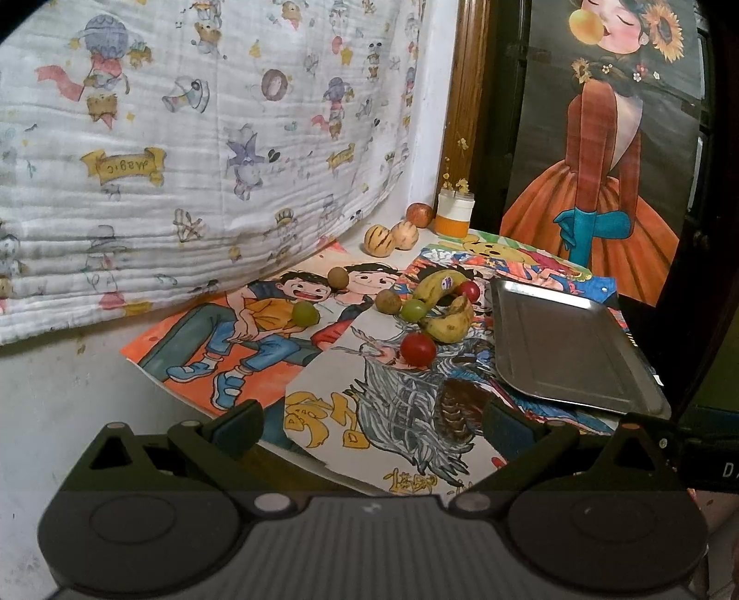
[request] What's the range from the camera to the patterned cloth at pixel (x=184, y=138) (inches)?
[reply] 8.5 in
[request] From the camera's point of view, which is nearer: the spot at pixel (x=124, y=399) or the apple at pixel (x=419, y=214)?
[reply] the spot at pixel (x=124, y=399)
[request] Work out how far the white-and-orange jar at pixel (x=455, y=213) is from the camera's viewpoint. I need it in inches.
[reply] 28.1 in
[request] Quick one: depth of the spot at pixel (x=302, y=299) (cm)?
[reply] 38.5 cm
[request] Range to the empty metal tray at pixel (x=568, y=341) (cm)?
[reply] 37.6 cm
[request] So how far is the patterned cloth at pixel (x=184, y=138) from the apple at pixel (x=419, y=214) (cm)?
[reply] 62.2 cm
